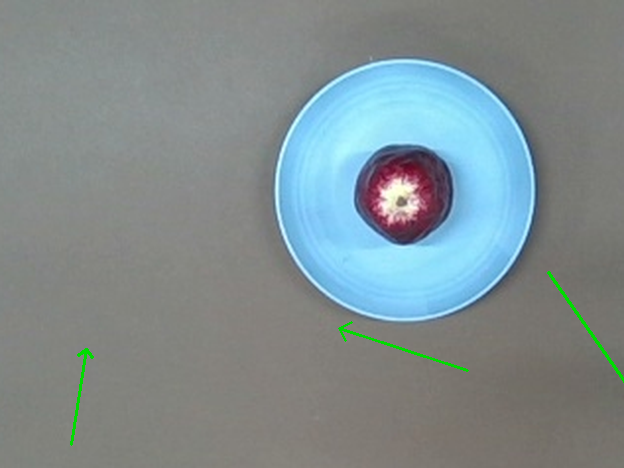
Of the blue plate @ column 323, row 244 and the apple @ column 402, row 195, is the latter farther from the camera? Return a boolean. false
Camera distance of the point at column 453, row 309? Estimated at 59.1 centimeters.
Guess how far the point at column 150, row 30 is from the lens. That's 63.0 centimeters.
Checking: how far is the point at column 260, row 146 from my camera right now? The camera is 62.6 centimeters from the point at column 260, row 146.
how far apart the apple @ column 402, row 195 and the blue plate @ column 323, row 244 Close to 10.9 centimeters.
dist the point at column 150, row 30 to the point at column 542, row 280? Around 36.8 centimeters, point to point.
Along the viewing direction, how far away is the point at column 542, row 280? The depth is 60.2 centimeters.
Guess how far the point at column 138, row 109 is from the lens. Depth: 63.7 centimeters.
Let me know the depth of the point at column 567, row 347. I'd estimate 60.4 centimeters.
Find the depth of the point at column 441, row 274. Around 59.9 centimeters.
